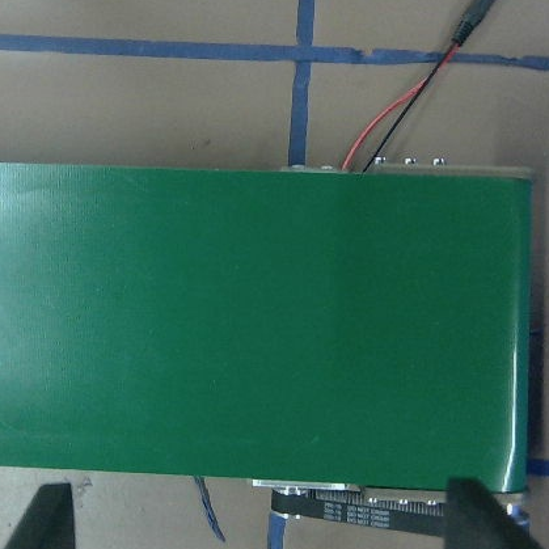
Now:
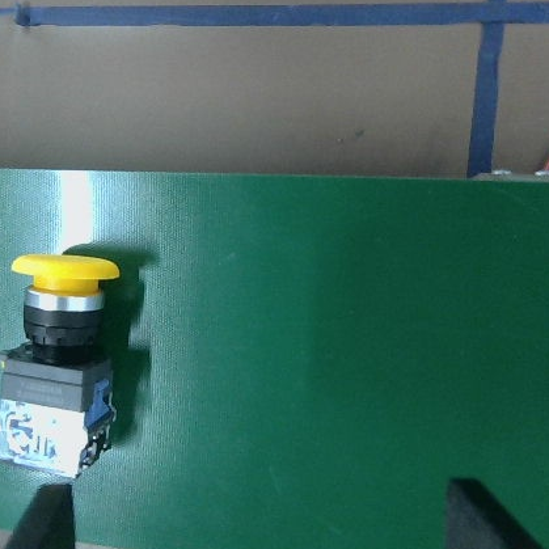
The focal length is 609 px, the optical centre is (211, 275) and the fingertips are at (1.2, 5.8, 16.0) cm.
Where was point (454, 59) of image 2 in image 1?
[275, 87]
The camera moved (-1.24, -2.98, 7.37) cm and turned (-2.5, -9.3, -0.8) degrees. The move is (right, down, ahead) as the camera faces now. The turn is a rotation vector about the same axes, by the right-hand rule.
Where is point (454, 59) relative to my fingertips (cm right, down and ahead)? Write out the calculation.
Match in image 1: (275, 87)
Lens distortion: small
Without the rotation = (275, 87) rotated by (2.5, 9.3, 0.8) degrees = (382, 53)
Shift in x = 382 - 454 = -72 px
Pixels from centre = 382 - 211 = 171 px
Depth = (focal length × move right - pixels from centre × move ahead) / shift = (609 × (-1.24) - 171 × 7.37) / (-72) = (-755.16 - 1260.27) / (-72) = -2015.43 / (-72) = 28.0 cm
Right of the camera = (x - centre x) × depth / focal length = (454 - 211) × 28.0 / 609 = 11.2 cm
Down from the camera = (y - centre y) × depth / focal length = (59 - 275) × 28.0 / 609 = -9.9 cm
From the fingertips = (right, down, depth) - fingertips = (11.2, -9.9, 28.0) - (1.2, 5.8, 16.0) = (10.0, -15.7, 12.0) cm
Between the fingers? no
